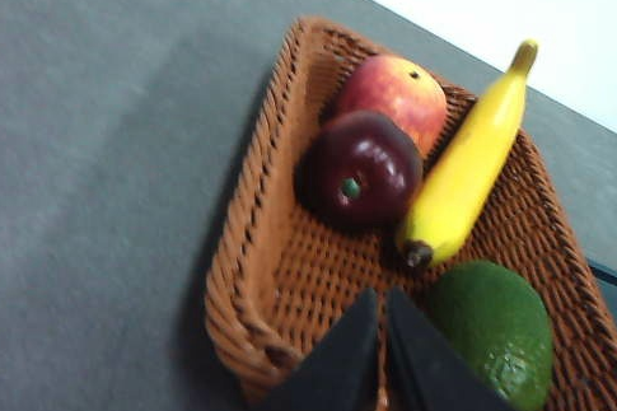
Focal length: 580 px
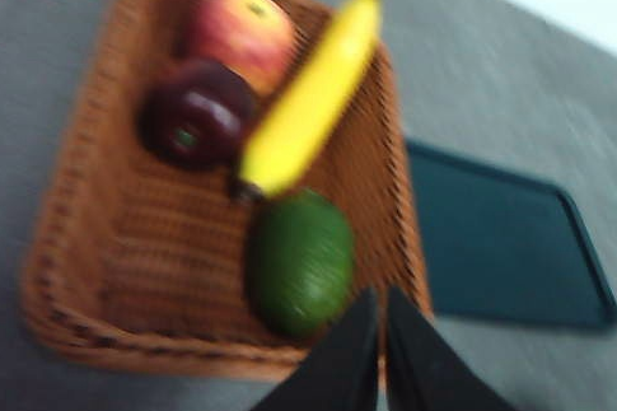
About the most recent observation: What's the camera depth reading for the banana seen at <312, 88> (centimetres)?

That's 38.7 cm.

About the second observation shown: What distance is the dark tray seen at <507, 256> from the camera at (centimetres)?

Around 48.8 cm.

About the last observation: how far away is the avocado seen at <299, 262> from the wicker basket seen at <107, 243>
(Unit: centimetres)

9.8 cm or so.

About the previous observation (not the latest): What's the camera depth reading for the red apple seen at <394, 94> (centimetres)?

33.9 cm or so.

